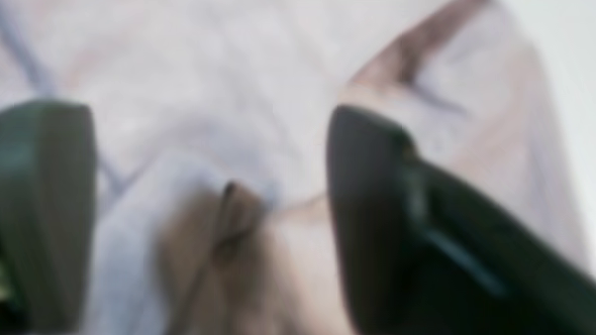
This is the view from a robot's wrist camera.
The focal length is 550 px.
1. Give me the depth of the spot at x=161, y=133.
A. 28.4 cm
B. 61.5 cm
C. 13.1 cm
C
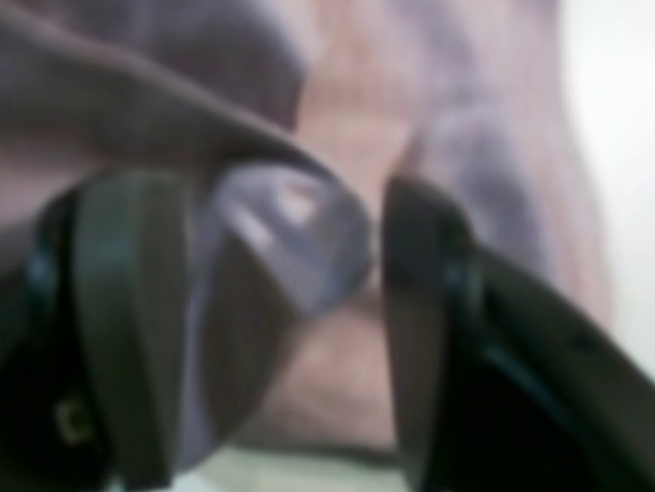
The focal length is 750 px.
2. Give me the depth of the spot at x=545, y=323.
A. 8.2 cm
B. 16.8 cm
A
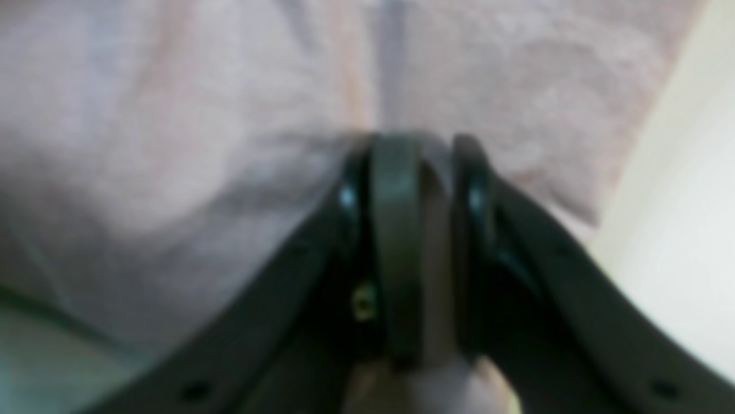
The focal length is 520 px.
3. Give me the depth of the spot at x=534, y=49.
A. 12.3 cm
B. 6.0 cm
A
